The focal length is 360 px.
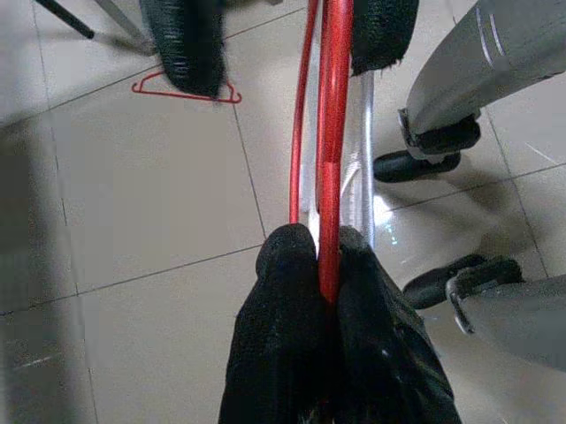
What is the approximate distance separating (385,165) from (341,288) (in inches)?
28.75

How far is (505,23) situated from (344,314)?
30.7cm

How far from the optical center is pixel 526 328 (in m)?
0.330

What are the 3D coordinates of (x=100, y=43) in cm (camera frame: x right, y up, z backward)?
(-53.3, 48.9, -101.1)

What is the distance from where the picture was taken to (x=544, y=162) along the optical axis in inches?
28.42

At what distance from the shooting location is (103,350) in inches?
36.97

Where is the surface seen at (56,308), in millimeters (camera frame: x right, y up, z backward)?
(-635, -259, -979)

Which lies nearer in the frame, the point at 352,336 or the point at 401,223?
the point at 352,336

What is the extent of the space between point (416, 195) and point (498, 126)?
22.7 cm

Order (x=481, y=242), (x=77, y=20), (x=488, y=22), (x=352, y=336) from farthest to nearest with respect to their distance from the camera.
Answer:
(x=77, y=20), (x=481, y=242), (x=488, y=22), (x=352, y=336)

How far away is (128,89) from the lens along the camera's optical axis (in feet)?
3.212

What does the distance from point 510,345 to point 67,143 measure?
111.6 centimetres

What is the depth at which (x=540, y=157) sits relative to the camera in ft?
2.377

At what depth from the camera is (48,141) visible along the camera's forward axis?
3.344ft

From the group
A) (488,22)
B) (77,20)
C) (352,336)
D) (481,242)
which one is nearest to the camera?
(352,336)

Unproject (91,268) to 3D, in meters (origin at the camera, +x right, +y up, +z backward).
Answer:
(-0.529, -0.145, -0.964)

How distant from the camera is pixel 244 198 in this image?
882 millimetres

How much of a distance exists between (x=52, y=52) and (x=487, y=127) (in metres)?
1.189

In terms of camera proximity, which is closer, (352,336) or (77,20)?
(352,336)

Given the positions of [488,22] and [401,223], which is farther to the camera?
[401,223]

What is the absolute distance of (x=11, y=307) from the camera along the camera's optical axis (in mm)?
1009

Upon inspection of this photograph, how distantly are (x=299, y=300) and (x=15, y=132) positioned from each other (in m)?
1.293

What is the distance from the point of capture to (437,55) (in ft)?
1.223
